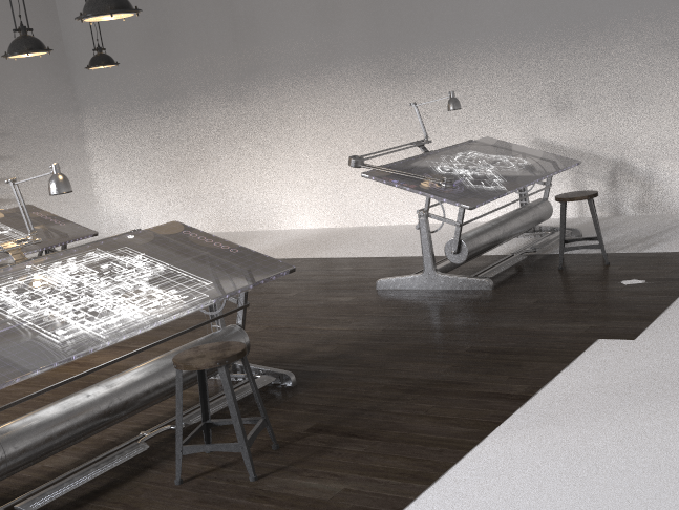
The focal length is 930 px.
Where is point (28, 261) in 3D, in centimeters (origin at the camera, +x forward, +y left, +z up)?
(473, 156, -3)

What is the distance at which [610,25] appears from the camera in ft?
26.9

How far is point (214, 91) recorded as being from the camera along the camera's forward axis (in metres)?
11.1

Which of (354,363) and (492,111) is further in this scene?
(492,111)

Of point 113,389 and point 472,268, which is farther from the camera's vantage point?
point 472,268

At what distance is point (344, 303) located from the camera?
6.76 metres

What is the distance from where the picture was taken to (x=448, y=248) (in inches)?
265

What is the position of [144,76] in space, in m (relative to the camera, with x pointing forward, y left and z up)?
(11.67, 2.44, 2.24)

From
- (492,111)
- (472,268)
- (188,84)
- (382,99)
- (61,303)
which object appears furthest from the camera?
(188,84)

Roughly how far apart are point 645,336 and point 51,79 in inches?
373

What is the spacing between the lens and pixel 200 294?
459 centimetres

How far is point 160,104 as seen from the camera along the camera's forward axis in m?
11.6

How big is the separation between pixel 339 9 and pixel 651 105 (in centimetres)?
346

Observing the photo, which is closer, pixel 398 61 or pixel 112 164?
pixel 398 61

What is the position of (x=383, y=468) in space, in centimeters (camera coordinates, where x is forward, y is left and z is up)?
(381, -18, -87)

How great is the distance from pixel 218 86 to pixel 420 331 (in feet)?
20.1

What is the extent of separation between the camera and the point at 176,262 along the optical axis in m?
4.93

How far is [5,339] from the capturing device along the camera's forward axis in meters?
3.95

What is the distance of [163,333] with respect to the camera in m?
6.72

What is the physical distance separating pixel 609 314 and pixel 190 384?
246cm

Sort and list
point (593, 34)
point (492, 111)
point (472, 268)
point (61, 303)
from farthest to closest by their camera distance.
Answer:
point (492, 111), point (593, 34), point (472, 268), point (61, 303)

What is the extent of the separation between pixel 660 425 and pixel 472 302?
2501mm

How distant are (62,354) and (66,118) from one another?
915 cm
